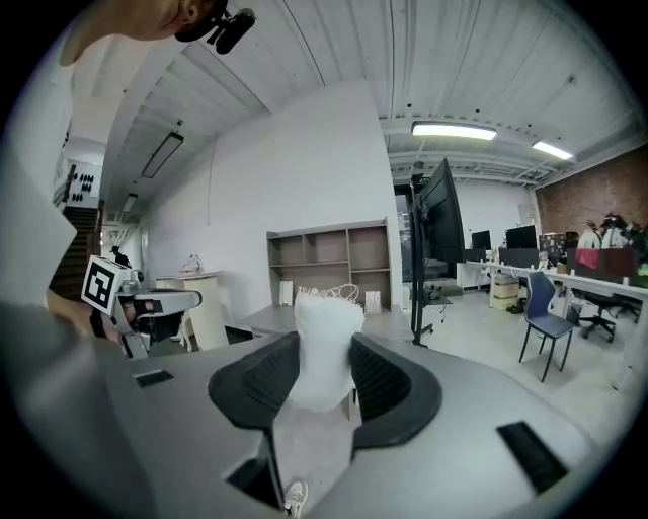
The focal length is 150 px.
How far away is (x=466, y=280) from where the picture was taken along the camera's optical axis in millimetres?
2882

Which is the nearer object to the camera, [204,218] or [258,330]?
[258,330]

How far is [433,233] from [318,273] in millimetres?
1060

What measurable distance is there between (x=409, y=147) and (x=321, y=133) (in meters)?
2.052

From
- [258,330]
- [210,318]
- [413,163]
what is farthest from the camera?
[413,163]

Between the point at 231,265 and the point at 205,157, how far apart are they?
5.458 ft

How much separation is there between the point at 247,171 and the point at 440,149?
310.8 centimetres

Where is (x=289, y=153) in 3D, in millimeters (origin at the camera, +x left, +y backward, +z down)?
(344, -1197, -936)

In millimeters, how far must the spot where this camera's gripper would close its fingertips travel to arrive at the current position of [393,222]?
1054

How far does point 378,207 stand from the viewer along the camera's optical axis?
1024 mm

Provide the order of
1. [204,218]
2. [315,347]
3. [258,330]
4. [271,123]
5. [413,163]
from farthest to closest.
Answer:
1. [413,163]
2. [204,218]
3. [271,123]
4. [258,330]
5. [315,347]

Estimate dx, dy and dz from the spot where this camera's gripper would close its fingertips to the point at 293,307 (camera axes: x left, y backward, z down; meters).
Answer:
(0.259, -1.031, 0.340)

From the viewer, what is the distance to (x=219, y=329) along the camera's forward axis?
3.580 feet

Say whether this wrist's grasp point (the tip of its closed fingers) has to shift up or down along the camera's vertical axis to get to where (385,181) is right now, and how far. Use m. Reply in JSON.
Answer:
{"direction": "up", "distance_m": 0.601}

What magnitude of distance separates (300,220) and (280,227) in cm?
18.7

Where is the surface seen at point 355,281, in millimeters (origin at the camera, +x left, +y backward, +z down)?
(-210, -1097, 176)

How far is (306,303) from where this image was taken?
4.40 inches

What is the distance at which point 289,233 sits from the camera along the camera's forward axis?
3.942 feet

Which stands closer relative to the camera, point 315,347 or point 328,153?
point 315,347

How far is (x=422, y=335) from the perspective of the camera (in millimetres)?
1699

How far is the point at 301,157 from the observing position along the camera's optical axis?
1166 mm

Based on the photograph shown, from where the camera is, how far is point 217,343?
1.034 metres

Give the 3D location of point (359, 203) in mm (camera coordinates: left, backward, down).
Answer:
(-237, -1057, -393)

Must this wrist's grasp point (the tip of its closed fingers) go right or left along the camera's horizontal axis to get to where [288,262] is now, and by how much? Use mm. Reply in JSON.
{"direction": "left", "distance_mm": 318}

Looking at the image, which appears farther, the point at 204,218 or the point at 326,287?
the point at 204,218

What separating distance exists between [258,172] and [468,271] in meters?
4.464

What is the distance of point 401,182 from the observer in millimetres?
3229
